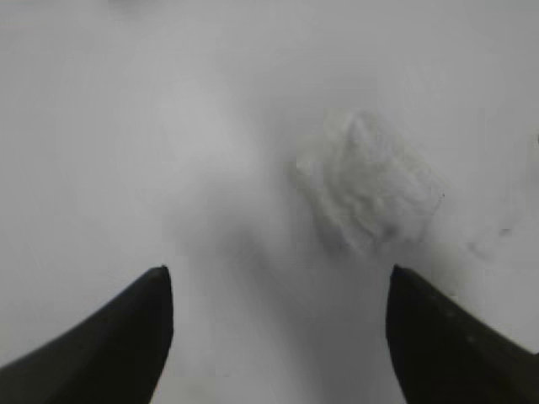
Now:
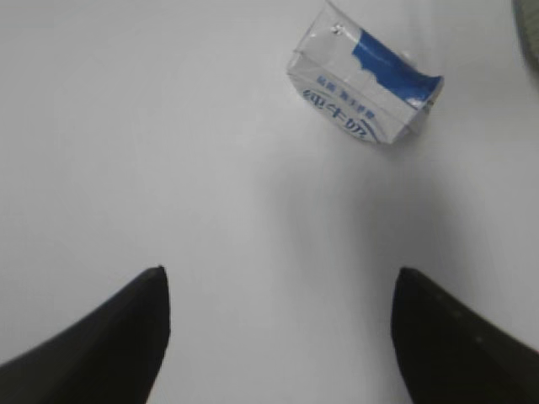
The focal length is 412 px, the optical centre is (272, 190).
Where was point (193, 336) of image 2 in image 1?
out of view
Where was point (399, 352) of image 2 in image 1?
on the gripper
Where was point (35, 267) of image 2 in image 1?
out of view
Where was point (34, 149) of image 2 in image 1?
out of view
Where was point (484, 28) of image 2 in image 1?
out of view
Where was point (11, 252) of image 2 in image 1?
out of view
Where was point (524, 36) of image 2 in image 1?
out of view
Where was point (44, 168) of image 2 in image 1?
out of view
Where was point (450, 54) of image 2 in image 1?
out of view
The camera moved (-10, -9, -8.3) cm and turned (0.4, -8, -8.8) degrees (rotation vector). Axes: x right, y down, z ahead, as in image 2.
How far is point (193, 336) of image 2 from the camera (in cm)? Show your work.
In image 1: out of view, so can't triangulate
Depth by eye: about 33.2 cm
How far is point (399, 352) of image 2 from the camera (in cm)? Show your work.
In image 1: it moves with the camera, so can't triangulate
Depth by eye: about 11.3 cm
